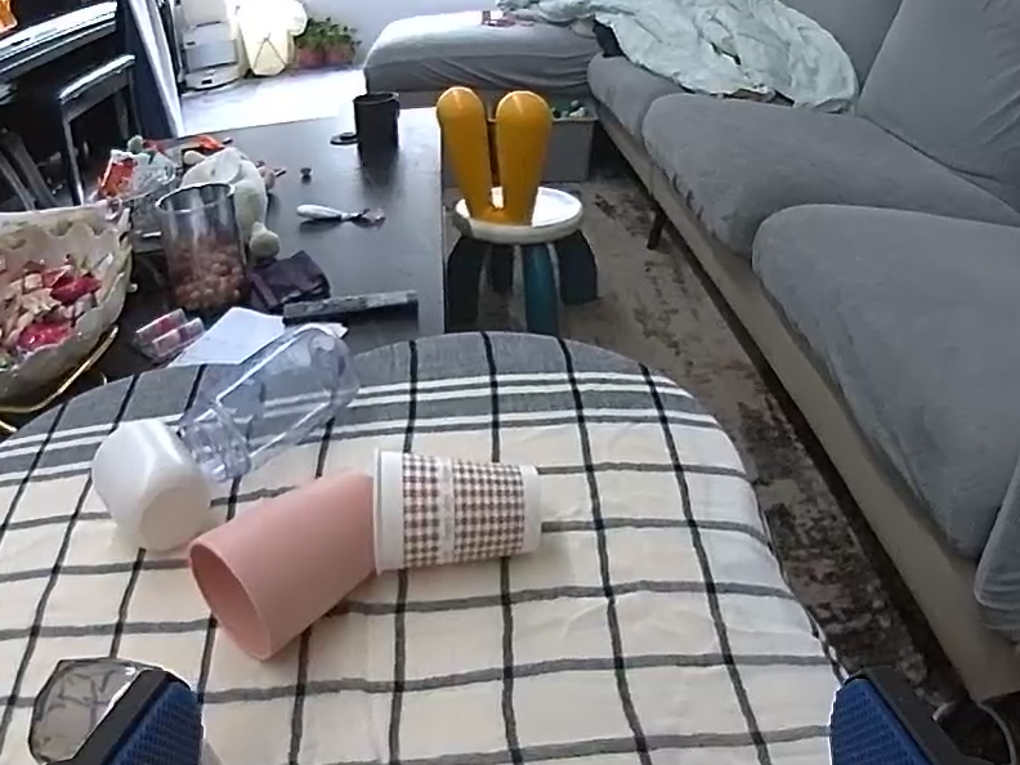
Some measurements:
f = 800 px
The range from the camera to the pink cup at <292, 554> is 38.9cm.
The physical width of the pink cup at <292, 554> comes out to 6.6cm.
